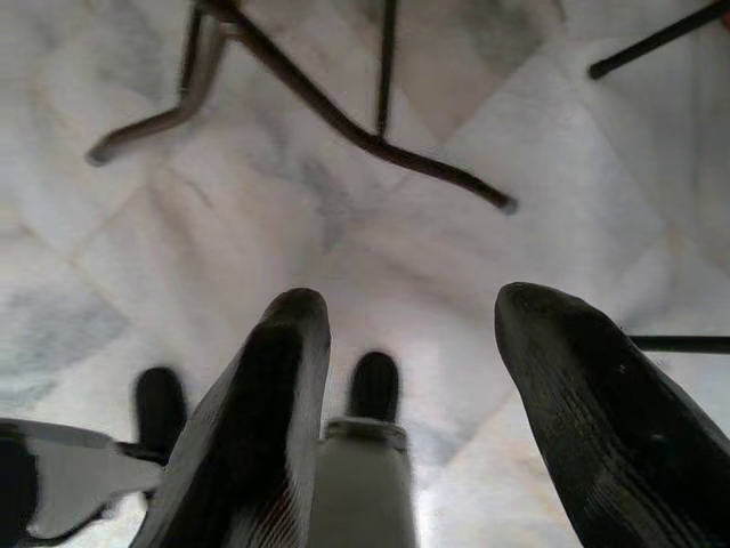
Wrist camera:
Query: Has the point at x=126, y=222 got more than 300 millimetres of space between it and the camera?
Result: Yes.
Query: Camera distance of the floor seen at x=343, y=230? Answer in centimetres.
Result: 65 centimetres.
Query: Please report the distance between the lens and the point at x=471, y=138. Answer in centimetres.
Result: 67 centimetres.
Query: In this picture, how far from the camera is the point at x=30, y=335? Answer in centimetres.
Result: 64 centimetres.
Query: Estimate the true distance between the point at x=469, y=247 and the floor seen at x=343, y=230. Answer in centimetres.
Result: 18 centimetres.
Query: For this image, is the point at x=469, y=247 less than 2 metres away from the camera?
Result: Yes.
